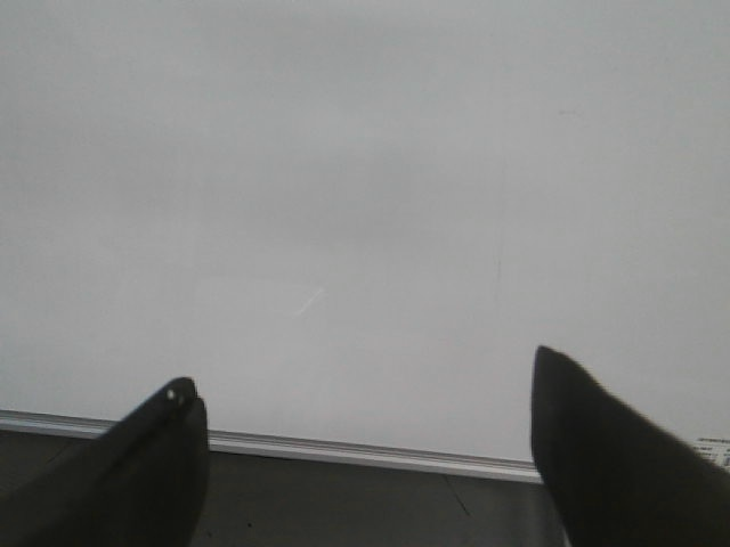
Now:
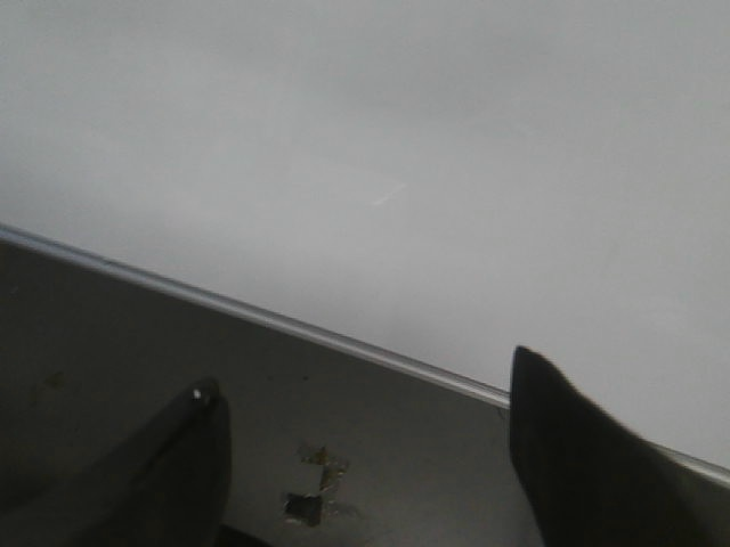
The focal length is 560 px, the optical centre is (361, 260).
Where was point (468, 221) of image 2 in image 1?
[357, 273]
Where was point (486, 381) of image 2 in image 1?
[420, 446]
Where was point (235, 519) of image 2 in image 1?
out of view
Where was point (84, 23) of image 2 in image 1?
out of view
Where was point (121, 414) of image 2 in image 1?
out of view
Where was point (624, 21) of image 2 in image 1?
[444, 53]
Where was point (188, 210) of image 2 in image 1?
[64, 327]
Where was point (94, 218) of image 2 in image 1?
out of view
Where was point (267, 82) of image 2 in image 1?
[125, 172]
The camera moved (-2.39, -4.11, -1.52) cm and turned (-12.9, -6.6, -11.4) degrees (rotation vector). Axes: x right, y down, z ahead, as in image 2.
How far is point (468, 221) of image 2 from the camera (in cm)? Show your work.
In image 1: (357, 273)
Lens distortion: small
With the camera's turn undone = (357, 273) rotated by (12.9, 6.6, 11.4) degrees = (432, 151)
Disparity in y = 151 - 221 = -70 px
Pixels from centre = 151 - 260 = -109 px
Depth = (focal length * move down - pixels from centre * move ahead) / disparity = (560 * (-4.11) - (-109) * (-1.52)) / (-70) = (-2301.6 - 165.68) / (-70) = -2467.28 / (-70) = 35.2 cm
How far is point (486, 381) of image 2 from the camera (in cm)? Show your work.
In image 1: (420, 446)
Lens distortion: small
With the camera's turn undone = (420, 446) rotated by (12.9, 6.6, 11.4) degrees = (457, 330)
Disparity in y = 330 - 381 = -51 px
Pixels from centre = 330 - 260 = 70 px
Depth = (focal length * move down - pixels from centre * move ahead) / disparity = (560 * (-4.11) - 70 * (-1.52)) / (-51) = (-2301.6 - (-106.4)) / (-51) = -2195.2 / (-51) = 43.0 cm
